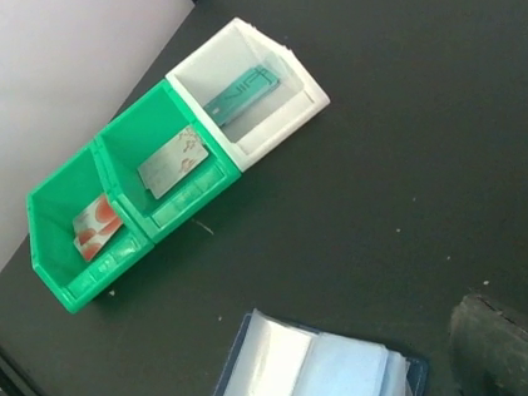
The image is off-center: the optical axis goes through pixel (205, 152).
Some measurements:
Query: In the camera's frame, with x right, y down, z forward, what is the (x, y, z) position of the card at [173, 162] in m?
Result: (-0.041, 0.013, 0.632)
